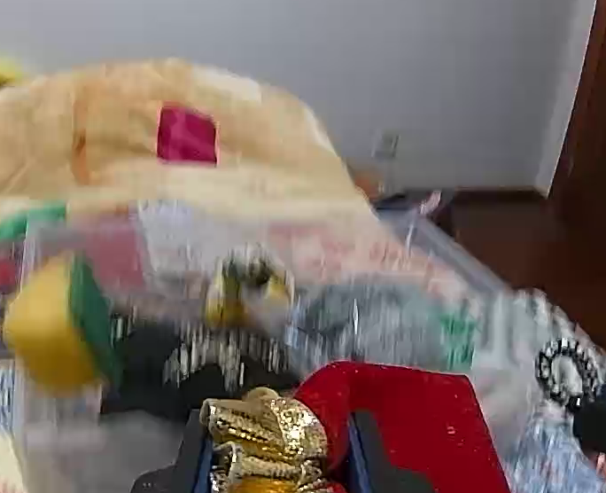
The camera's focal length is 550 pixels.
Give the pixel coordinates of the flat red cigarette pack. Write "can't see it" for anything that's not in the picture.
can't see it

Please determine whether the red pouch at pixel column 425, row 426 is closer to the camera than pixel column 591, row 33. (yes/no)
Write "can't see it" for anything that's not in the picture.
Yes.

